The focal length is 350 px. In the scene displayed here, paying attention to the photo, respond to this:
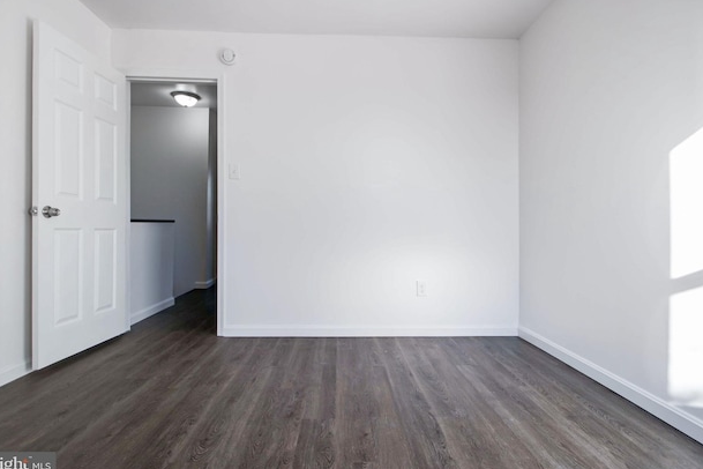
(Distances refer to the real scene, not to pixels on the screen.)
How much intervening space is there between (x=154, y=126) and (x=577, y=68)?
4.63 m

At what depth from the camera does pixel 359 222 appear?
275 centimetres

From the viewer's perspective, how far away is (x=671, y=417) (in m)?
1.51

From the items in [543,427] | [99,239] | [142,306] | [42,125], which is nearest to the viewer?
[543,427]

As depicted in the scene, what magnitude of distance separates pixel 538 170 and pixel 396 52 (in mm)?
1386

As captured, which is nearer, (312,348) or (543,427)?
(543,427)

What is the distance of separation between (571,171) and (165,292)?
12.2 feet

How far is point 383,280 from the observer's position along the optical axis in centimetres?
276

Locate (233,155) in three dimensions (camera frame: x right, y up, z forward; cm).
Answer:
(-90, 61, 268)

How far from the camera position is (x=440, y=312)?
9.14 feet

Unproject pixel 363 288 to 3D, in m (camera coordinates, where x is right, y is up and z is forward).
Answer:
(0.09, -0.42, 2.75)

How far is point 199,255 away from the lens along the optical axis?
4703mm

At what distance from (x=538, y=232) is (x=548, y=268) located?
0.88ft

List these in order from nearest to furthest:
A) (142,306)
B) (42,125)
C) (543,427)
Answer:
1. (543,427)
2. (42,125)
3. (142,306)

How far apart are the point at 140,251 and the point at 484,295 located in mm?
2993

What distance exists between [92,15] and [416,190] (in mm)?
2635

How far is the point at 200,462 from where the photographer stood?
1.20m

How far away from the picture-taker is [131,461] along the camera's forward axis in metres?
1.21

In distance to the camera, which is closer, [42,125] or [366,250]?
[42,125]

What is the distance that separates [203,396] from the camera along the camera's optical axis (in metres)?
1.69

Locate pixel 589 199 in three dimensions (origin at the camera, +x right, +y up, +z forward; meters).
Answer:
(1.36, 0.20, 2.04)

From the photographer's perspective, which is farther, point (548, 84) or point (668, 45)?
point (548, 84)

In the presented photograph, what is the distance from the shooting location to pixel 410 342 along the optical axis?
262cm
